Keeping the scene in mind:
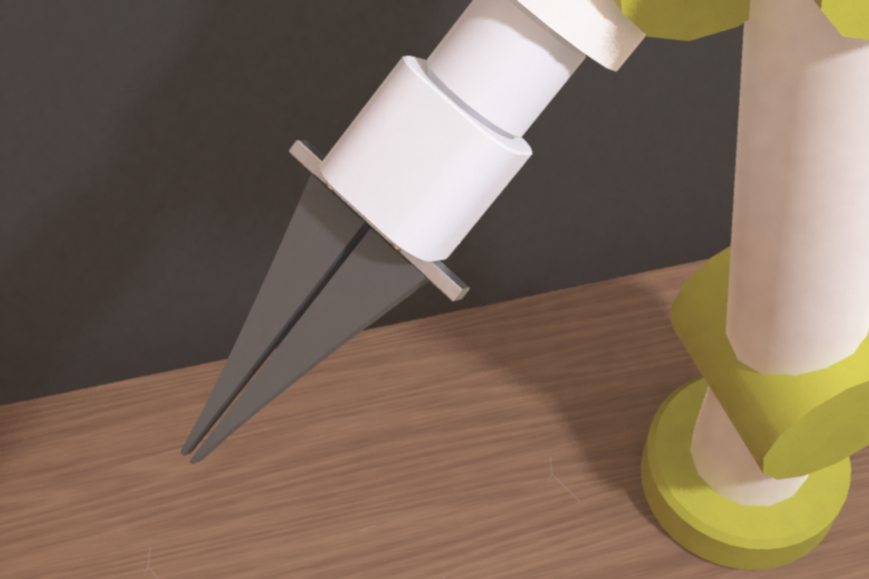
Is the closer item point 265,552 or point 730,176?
point 265,552

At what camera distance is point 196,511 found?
841mm

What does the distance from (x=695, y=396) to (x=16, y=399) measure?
1.497 ft

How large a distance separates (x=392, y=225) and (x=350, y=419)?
0.370m

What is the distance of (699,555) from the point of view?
82.6cm

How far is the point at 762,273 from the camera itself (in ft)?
2.073

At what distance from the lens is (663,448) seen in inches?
32.74

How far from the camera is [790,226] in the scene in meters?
0.590

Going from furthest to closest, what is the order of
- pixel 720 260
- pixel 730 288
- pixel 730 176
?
pixel 730 176, pixel 720 260, pixel 730 288

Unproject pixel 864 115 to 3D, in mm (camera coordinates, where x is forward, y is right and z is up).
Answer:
(522, 156, 63)

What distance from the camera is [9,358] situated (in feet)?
3.090

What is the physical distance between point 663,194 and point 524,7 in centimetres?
49.5

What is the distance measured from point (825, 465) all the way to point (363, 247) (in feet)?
1.070

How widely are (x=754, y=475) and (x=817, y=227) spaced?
0.237 meters

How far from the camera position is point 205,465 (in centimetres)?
85.8

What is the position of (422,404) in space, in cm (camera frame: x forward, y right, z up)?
(88.6, -0.7, -7.1)

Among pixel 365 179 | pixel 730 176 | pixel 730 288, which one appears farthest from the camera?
pixel 730 176

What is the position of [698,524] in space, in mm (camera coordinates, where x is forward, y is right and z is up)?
(806, 147, -131)

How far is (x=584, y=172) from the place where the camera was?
94.1 cm

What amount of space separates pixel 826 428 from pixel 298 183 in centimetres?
34.7

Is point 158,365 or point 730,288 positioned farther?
point 158,365

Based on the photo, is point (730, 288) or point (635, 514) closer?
point (730, 288)

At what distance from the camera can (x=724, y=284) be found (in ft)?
2.380
